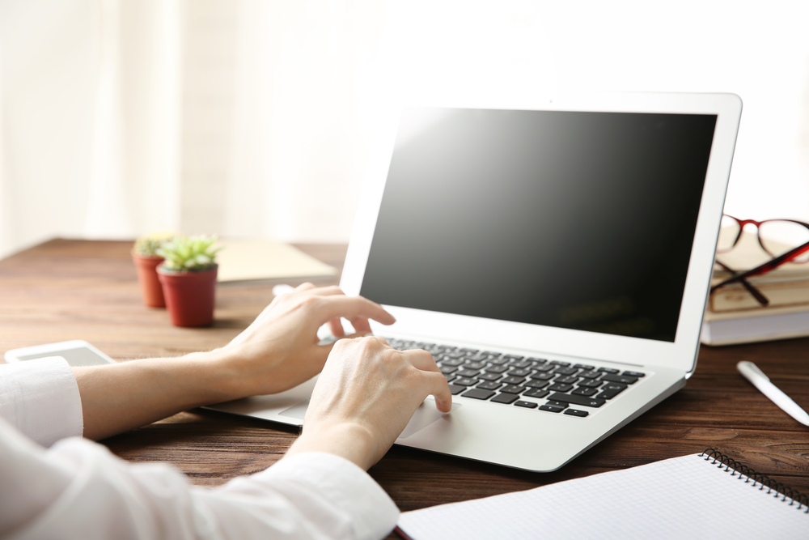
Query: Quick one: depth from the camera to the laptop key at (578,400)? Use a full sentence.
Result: The laptop key at (578,400) appears at a camera distance of 646 millimetres.
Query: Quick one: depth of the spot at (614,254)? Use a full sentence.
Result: The spot at (614,254) appears at a camera distance of 741 millimetres.
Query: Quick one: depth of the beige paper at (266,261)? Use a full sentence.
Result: The beige paper at (266,261) appears at a camera distance of 1088 millimetres.
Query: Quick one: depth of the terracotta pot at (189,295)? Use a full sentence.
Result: The terracotta pot at (189,295) appears at a camera distance of 849 millimetres.
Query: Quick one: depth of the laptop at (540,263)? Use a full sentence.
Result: The laptop at (540,263) appears at a camera distance of 766 millimetres.
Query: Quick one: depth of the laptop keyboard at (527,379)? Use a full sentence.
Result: The laptop keyboard at (527,379) appears at a camera distance of 687 millimetres.
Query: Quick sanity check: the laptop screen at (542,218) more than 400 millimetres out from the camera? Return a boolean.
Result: true
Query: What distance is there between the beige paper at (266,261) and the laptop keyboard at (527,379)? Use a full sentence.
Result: The distance from the beige paper at (266,261) to the laptop keyboard at (527,379) is 482 millimetres.
